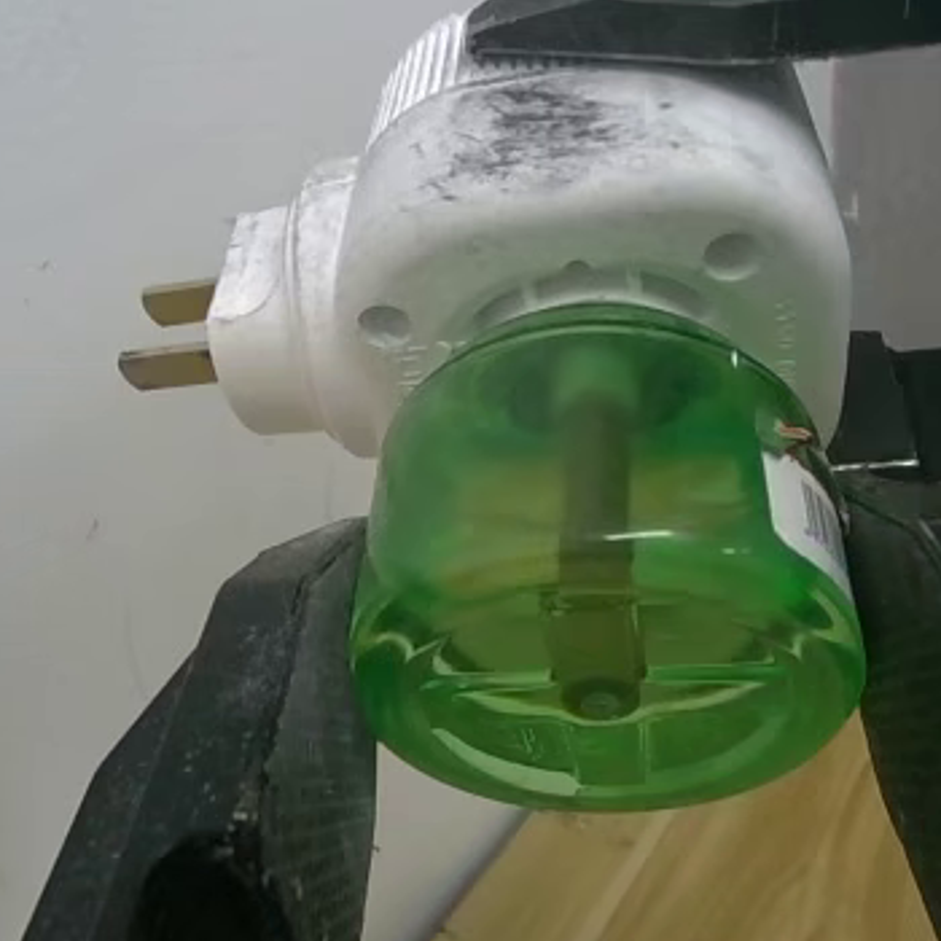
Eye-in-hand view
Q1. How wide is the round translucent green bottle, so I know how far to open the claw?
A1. Approx. 0.038 metres.

